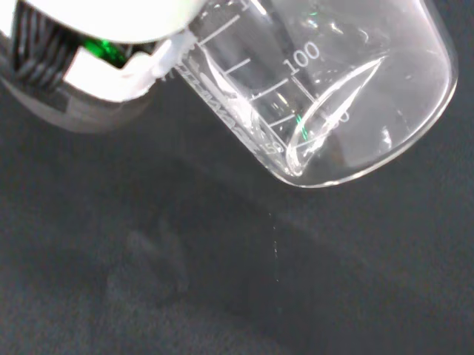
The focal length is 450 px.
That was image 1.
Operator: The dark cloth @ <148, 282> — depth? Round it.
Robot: 23 cm
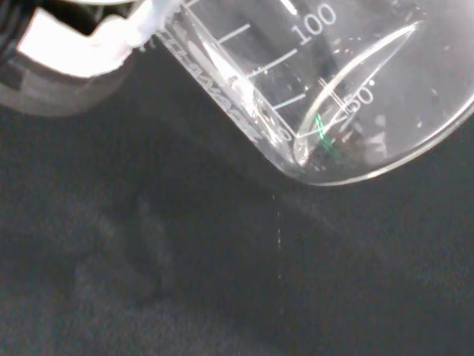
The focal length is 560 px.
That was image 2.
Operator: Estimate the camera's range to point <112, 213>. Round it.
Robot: 24 cm
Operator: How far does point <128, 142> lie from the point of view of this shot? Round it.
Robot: 24 cm
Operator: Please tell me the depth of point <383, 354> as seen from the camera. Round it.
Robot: 27 cm
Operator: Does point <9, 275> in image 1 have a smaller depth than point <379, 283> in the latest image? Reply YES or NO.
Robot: YES
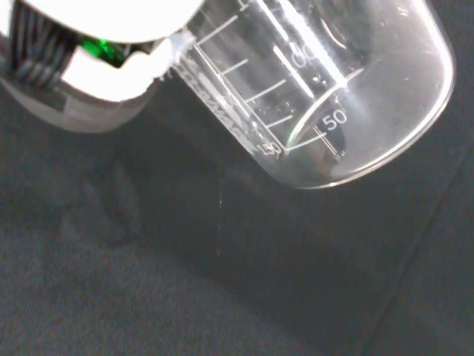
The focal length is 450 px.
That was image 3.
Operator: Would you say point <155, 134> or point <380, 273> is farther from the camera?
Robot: point <380, 273>
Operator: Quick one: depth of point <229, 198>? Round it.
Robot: 28 cm
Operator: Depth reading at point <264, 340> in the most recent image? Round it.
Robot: 29 cm
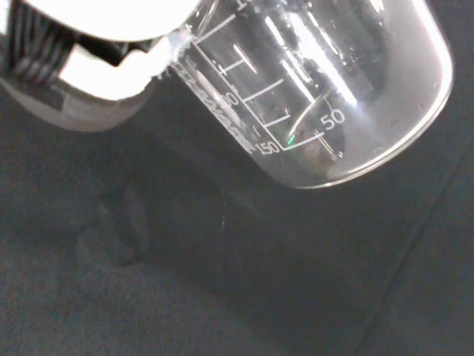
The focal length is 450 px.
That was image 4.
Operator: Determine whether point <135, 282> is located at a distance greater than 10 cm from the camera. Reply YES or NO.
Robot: YES
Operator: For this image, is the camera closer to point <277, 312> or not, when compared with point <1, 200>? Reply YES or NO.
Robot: NO
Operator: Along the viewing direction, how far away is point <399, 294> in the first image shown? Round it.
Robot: 26 cm
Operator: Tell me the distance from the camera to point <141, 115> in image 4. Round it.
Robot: 26 cm
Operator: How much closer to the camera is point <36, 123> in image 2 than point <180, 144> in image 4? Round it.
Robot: 4 cm
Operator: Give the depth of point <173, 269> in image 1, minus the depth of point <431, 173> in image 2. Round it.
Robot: -4 cm
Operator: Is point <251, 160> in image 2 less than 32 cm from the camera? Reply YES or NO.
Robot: YES
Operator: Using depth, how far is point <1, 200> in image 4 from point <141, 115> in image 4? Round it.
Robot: 9 cm
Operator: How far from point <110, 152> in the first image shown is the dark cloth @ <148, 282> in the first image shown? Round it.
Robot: 7 cm
